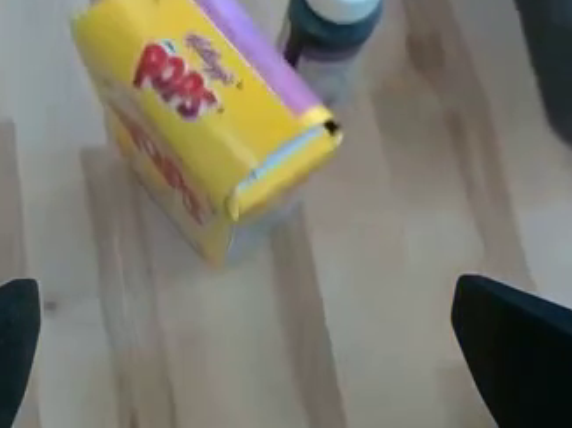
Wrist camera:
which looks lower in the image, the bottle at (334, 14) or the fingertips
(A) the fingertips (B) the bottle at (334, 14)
A
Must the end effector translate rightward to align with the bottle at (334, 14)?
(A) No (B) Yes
B
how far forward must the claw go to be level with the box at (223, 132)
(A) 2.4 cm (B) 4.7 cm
B
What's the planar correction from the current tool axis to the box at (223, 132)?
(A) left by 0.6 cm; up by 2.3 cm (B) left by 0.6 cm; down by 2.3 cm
A
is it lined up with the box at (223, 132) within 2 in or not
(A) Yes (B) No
A
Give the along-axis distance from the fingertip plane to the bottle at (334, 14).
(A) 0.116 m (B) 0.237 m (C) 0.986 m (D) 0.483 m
A
